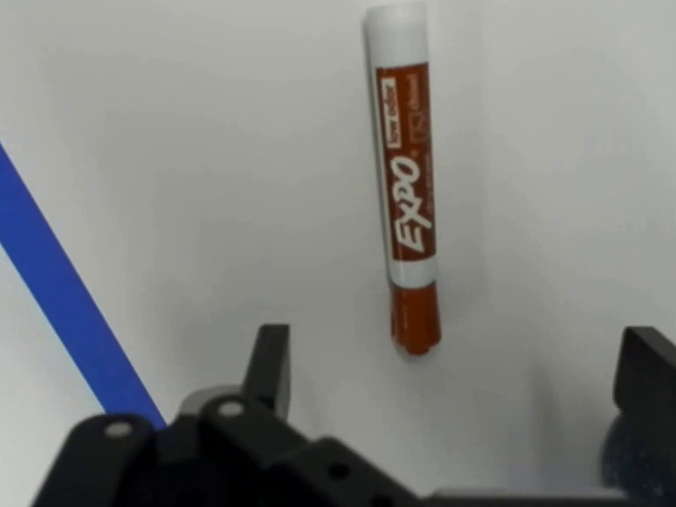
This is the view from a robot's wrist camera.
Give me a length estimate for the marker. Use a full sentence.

The overall length of the marker works out to 0.118 meters.

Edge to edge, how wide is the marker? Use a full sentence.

Width-wise, the marker comes in at 0.017 meters.

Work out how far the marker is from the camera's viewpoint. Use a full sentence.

The marker appears at a camera distance of 0.195 meters.

